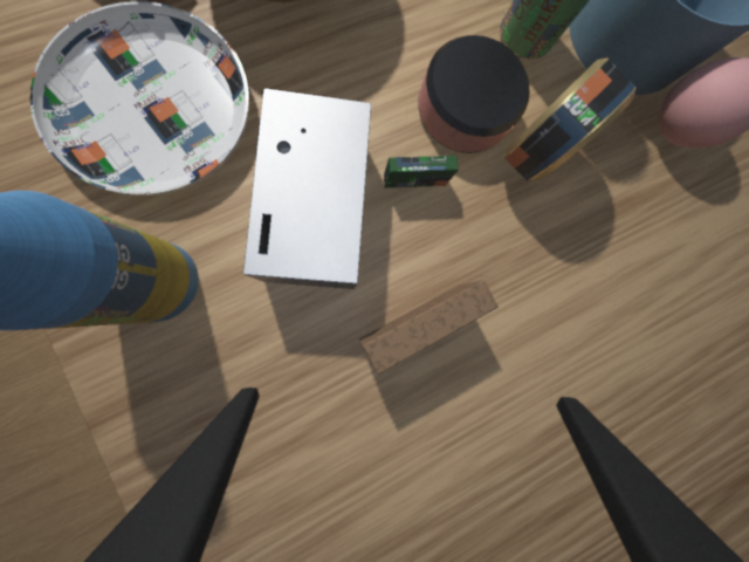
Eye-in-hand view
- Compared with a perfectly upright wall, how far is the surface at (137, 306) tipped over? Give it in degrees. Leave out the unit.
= 0
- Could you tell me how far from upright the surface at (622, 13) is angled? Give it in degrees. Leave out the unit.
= 0
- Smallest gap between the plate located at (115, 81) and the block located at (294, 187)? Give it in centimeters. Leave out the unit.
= 2.2
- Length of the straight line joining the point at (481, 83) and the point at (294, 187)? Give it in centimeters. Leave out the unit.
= 16.9
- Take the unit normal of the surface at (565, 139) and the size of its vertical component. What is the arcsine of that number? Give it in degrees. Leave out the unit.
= 40
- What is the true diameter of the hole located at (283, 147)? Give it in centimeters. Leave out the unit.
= 1.0
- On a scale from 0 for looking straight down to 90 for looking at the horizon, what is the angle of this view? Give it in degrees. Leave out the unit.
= 8
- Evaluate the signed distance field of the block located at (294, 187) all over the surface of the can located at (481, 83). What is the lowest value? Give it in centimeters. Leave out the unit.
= 5.3
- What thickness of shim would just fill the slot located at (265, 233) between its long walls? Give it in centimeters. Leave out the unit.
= 0.6
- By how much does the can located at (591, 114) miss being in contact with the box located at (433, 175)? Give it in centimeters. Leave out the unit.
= 4.0
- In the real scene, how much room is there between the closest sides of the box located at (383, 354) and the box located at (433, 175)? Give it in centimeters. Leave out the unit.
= 8.6
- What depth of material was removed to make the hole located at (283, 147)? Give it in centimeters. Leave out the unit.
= 0.9
